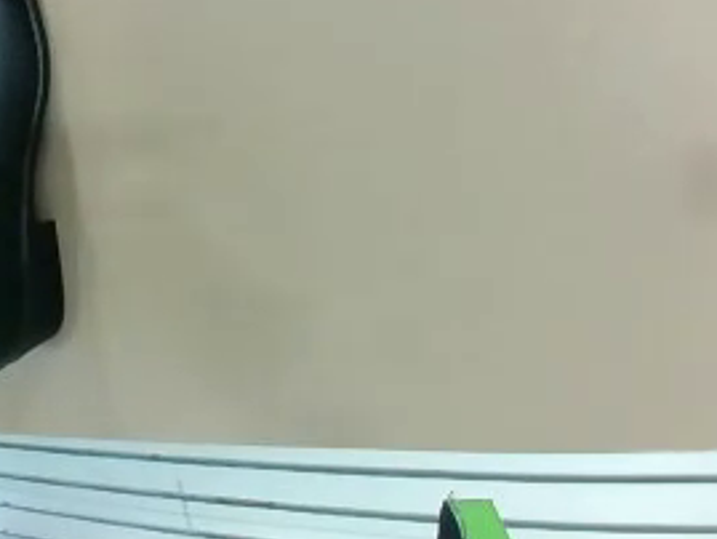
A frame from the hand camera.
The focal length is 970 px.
As the crow flies, the surface at (403, 284) to the surface at (113, 516) is 0.45 m.
distance from the surface at (481, 76) to the surface at (497, 369) is roughly 0.12 m
As the crow flies, the surface at (41, 478) to the surface at (531, 532) is 0.44 m.
